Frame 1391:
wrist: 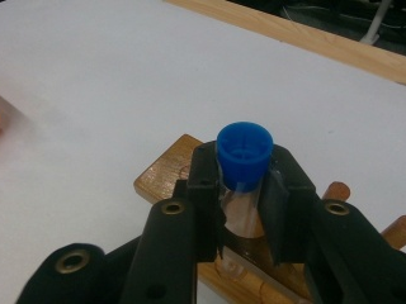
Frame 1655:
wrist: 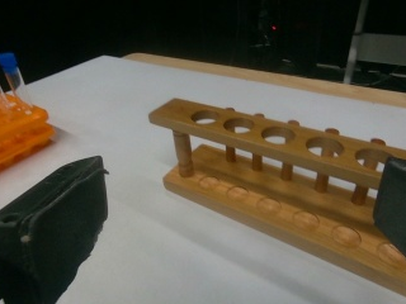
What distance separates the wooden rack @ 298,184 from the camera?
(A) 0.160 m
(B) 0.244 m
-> (B)
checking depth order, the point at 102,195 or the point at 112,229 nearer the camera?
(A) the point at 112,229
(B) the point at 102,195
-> (B)
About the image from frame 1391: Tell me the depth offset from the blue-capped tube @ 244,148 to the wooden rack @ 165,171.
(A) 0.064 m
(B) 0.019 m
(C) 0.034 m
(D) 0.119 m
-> (C)
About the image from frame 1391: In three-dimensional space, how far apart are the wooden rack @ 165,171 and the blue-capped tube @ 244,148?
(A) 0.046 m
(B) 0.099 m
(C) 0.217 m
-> (A)
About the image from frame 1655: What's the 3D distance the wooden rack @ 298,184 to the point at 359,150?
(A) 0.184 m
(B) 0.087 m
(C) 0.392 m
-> (B)
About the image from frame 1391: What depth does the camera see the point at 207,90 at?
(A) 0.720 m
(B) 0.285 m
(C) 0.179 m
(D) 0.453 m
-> (B)
